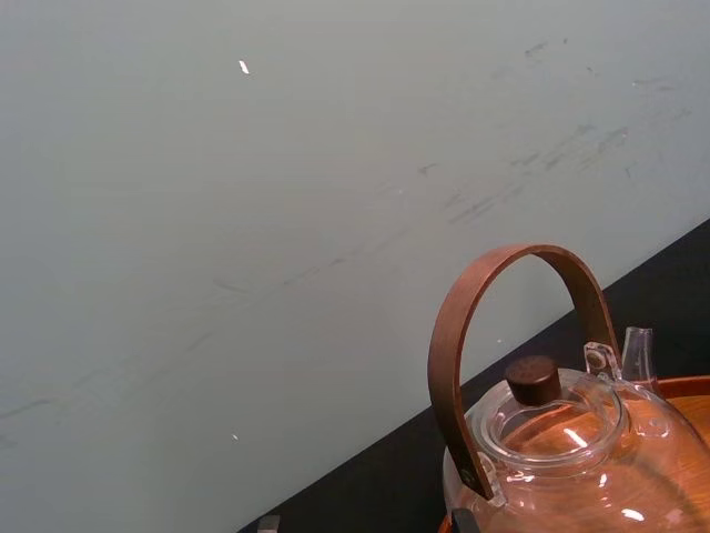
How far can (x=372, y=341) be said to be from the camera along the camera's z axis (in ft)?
1.391

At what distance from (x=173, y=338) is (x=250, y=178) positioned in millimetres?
153

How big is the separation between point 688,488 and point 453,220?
0.939ft

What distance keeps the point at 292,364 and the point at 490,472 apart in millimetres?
232

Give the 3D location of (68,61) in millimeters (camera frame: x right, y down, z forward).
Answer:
(-222, -157, 334)

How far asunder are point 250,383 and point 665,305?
0.392 meters

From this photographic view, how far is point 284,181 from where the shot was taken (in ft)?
1.264

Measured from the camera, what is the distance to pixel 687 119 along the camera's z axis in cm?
50.0

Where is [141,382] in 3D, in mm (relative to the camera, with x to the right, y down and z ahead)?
(-188, 100, 378)

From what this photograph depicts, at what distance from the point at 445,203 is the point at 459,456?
0.880 feet

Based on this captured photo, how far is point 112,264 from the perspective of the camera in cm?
36.0

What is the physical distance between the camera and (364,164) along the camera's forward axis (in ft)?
1.318

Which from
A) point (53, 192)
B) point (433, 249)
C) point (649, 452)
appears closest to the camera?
point (649, 452)

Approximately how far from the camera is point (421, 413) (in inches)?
17.46

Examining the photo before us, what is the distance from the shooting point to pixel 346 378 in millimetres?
423

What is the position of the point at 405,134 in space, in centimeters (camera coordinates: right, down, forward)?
(4.3, -12.2, 40.8)

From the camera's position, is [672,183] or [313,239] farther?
[672,183]

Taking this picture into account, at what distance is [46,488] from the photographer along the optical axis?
0.372m

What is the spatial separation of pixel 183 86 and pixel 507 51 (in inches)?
11.90

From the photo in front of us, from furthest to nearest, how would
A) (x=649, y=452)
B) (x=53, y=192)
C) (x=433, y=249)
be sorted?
1. (x=433, y=249)
2. (x=53, y=192)
3. (x=649, y=452)

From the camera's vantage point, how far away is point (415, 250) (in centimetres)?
42.5

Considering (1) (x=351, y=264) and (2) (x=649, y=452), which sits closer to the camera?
(2) (x=649, y=452)

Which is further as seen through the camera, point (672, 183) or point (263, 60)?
point (672, 183)
